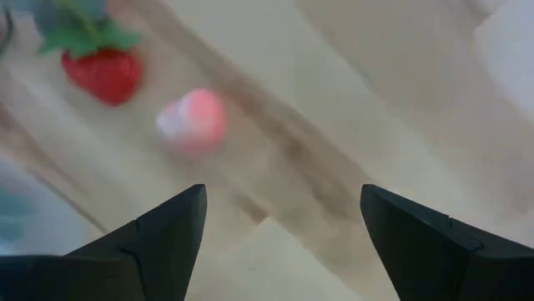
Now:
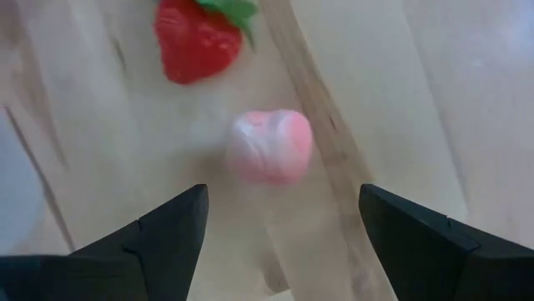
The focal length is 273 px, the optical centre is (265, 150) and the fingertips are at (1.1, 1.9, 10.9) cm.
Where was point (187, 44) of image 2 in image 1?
[96, 80]
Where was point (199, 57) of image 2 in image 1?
[111, 84]
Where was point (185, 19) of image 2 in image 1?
[82, 66]
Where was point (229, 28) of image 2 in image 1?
[118, 54]
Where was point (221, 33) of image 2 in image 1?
[114, 62]
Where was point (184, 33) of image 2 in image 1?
[89, 74]
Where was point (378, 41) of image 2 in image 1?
out of view
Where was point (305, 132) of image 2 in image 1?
[204, 103]
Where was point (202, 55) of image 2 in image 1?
[113, 82]
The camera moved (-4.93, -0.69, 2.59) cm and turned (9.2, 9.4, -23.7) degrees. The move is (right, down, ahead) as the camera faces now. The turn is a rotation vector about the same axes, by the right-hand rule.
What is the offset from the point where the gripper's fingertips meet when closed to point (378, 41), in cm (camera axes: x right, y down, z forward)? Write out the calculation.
Same point in image 1: out of view, so can't triangulate
Depth by eye ≈ 11.8 cm
Right of the camera = (x - centre x) · depth / focal length = (378 - 265) · 11.8 / 273 = 4.9 cm
Down from the camera = (y - centre y) · depth / focal length = (41 - 150) · 11.8 / 273 = -4.7 cm
Offset = (right, down, depth) - fingertips = (4.9, -4.7, 11.8) - (1.1, 1.9, 10.9) = (3.8, -6.6, 0.9) cm
Between the fingers? no
